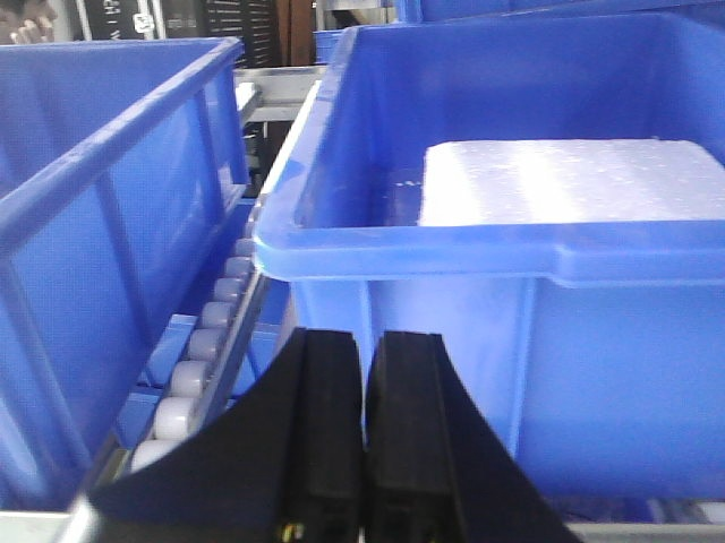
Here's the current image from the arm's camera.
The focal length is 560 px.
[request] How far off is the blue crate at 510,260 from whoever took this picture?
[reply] about 21.1 centimetres
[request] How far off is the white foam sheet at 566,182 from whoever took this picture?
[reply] about 45.6 centimetres
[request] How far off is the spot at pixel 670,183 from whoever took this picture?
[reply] about 43.9 centimetres
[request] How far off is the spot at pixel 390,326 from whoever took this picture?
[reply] about 25.1 centimetres
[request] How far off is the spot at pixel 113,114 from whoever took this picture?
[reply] about 60.9 centimetres
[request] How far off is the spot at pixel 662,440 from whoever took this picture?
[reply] about 28.5 centimetres
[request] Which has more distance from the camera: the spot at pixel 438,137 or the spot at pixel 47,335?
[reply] the spot at pixel 438,137
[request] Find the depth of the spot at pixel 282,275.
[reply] about 21.8 centimetres
